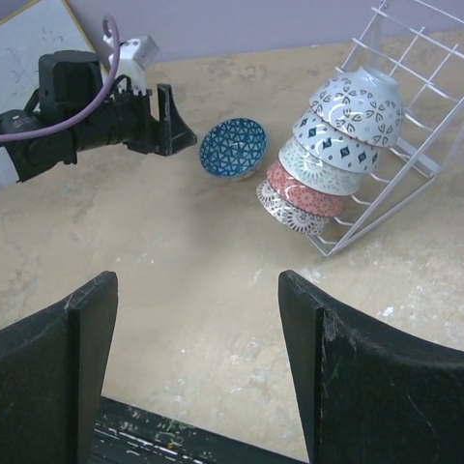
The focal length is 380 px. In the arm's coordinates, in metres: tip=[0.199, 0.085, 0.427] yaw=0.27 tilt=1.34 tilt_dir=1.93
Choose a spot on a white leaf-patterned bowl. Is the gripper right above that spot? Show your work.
White leaf-patterned bowl: pixel (360, 101)
Where the gripper would land: (312, 371)
Gap right in the image ≈ 0.102 m
Gap up in the image ≈ 0.252 m
Image right, in the arm's axes = (cos(yaw), sin(yaw)) = (cos(0.27), sin(0.27)) = (0.964, 0.267)
Image up, in the arm's axes = (-sin(yaw), cos(yaw)) = (-0.267, 0.964)
Move = gap right × image right + gap up × image up = 0.102 × (0.964, 0.267) + 0.252 × (-0.267, 0.964) = (0.031, 0.270) m
Target = tip + move = (0.199, 0.085) + (0.031, 0.270) = (0.230, 0.355) m
Distance to move = √(0.031² + 0.270²) = 0.272 m
Lined up (within 0.02 m)? 0.272 ≥ 0.02, so no
